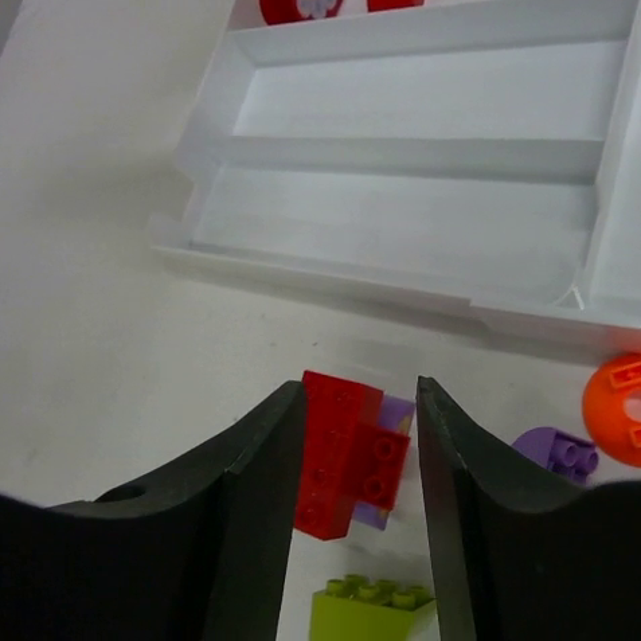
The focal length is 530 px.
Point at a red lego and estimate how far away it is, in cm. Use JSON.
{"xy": [354, 458], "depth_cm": 21.5}
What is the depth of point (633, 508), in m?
0.033
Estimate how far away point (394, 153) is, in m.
0.286
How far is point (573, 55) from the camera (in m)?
0.274
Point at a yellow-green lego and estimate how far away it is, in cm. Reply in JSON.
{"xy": [356, 608], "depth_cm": 21.8}
